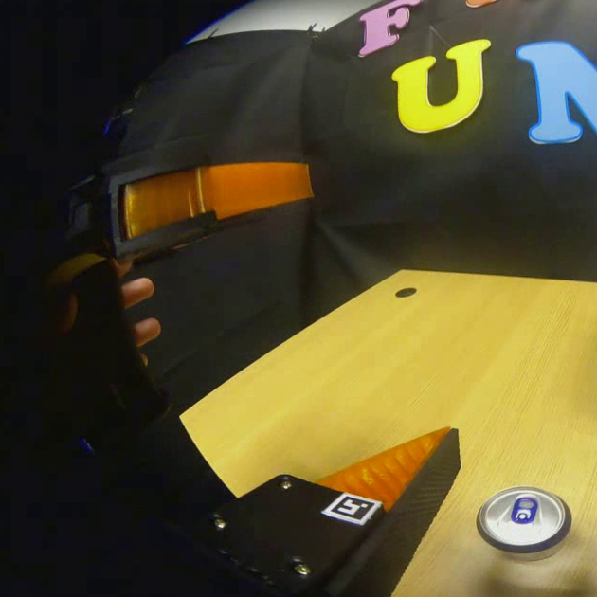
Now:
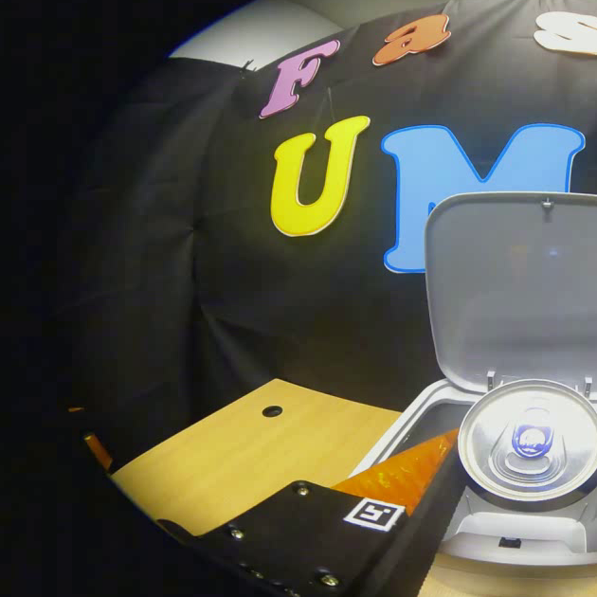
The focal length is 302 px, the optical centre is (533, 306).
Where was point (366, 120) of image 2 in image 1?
[486, 42]
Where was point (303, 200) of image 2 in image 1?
[436, 103]
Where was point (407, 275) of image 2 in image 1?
[554, 145]
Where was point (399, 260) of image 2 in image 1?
[544, 133]
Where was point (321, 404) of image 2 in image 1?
[457, 278]
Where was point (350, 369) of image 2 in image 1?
[487, 242]
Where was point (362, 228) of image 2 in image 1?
[496, 121]
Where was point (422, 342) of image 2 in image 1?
[564, 206]
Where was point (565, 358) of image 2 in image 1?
out of view
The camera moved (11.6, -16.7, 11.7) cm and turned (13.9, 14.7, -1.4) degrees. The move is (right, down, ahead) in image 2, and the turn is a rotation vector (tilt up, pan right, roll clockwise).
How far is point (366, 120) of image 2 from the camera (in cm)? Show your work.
Match in image 1: (486, 42)
Lens distortion: too large to triangulate
Depth ≈ 43.6 cm
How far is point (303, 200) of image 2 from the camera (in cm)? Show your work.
Match in image 1: (436, 103)
Lens distortion: too large to triangulate
Depth ≈ 47.4 cm
